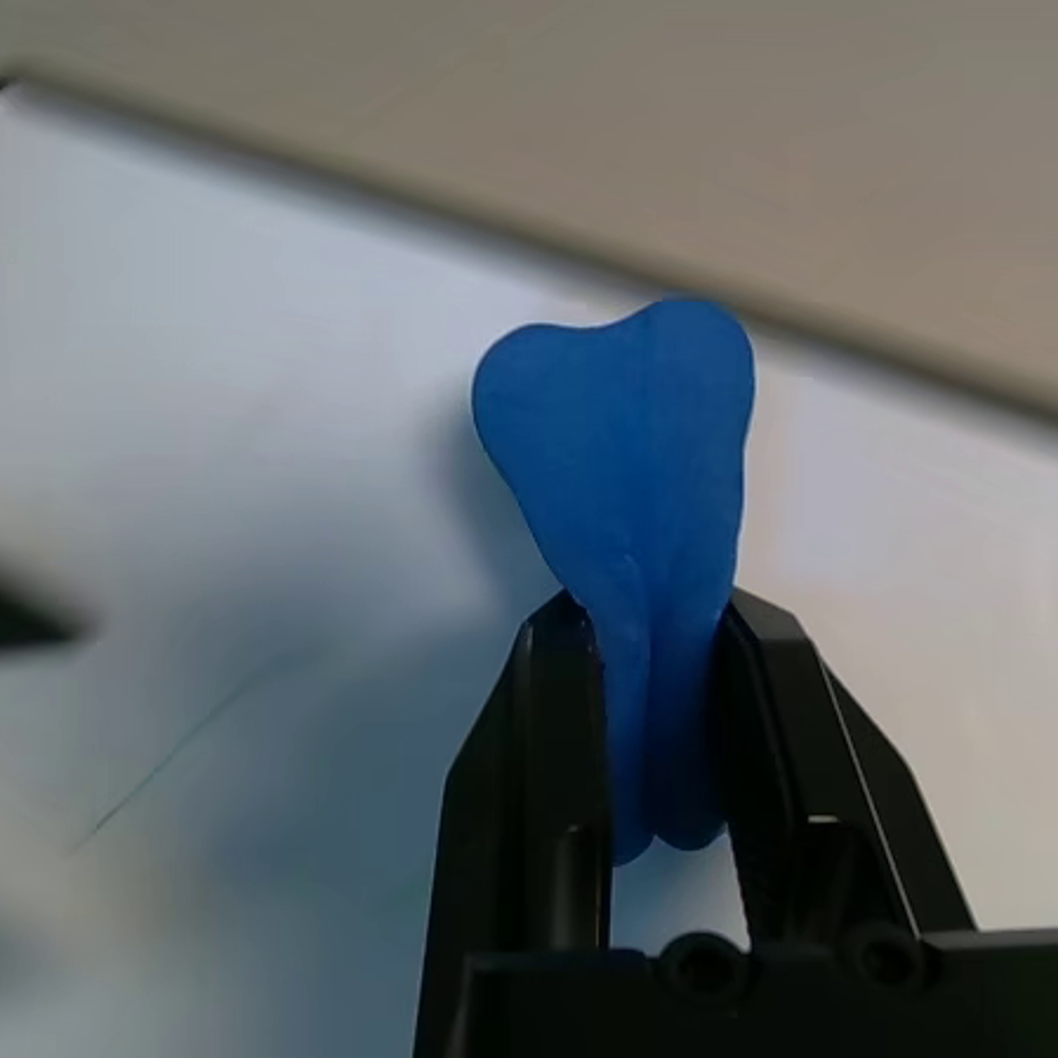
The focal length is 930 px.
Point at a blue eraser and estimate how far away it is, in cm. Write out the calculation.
Pixel: (611, 425)
Endpoints: (602, 327), (697, 846)
Apparent size = sqrt((697 - 602)^2 + (846 - 327)^2) = 528 px
Actual size: about 7.1 cm
Depth = focal length * actual size / apparent size = 930 * 7.1 / 528 = 12.5 cm
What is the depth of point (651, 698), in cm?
12.1
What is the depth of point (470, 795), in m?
0.088
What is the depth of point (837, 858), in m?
0.085
